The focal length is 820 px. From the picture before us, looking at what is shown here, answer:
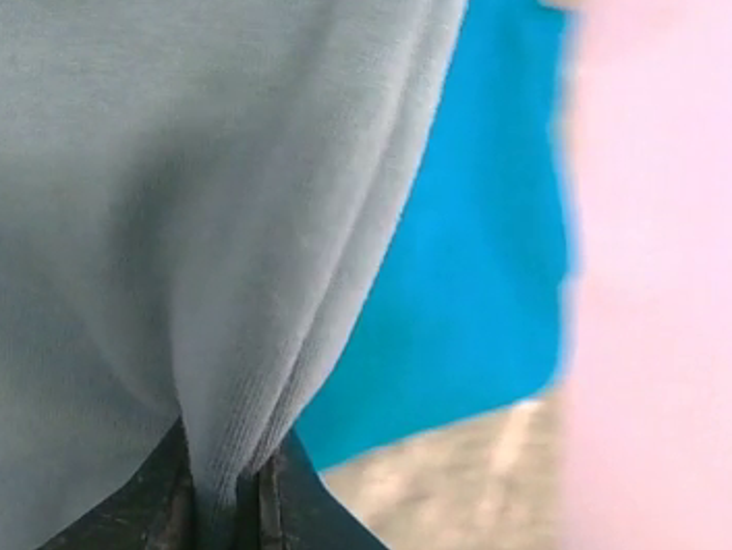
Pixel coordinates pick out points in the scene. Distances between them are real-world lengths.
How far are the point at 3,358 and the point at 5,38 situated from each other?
62 millimetres

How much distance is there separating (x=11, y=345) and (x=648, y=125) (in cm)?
35.6

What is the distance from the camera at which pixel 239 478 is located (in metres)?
0.11

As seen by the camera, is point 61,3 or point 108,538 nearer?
point 108,538

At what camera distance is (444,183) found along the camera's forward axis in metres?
0.30

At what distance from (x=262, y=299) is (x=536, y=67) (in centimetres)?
25.4

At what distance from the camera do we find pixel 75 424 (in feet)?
0.51

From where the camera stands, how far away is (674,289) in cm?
42.5

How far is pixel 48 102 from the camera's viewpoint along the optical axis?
150 mm

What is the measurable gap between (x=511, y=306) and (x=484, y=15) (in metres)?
0.11

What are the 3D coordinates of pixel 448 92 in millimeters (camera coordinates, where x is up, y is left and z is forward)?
(65, -29, 304)

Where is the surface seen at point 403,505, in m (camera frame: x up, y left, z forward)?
(-0.097, -0.015, 0.342)

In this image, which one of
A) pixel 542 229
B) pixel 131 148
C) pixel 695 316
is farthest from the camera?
pixel 695 316

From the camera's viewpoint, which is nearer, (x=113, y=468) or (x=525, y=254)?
(x=113, y=468)

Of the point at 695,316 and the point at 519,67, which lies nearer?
the point at 519,67

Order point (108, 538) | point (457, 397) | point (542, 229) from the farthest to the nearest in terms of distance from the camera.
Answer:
point (542, 229), point (457, 397), point (108, 538)

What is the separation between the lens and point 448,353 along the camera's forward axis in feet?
1.02

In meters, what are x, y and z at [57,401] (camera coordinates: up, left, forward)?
(-0.025, 0.061, 0.154)

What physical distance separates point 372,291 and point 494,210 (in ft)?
0.23

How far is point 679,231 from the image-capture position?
422 mm

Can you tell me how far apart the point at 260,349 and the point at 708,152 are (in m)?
0.35

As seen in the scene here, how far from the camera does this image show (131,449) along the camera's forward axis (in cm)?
15.3

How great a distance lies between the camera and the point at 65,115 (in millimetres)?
149
